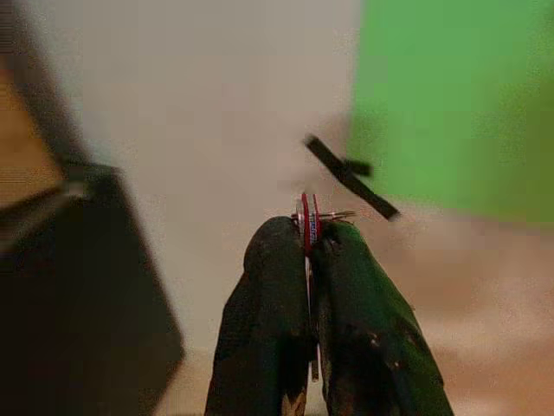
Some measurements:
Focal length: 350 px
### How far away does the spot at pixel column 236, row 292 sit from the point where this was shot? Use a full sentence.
The distance from the camera to the spot at pixel column 236, row 292 is 74 mm.

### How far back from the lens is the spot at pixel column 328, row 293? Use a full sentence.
The range from the camera to the spot at pixel column 328, row 293 is 69 mm.

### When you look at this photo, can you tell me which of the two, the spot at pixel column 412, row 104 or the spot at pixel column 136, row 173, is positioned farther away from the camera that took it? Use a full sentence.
Comparing how far the spot at pixel column 412, row 104 and the spot at pixel column 136, row 173 are from the camera, the farther is the spot at pixel column 136, row 173.

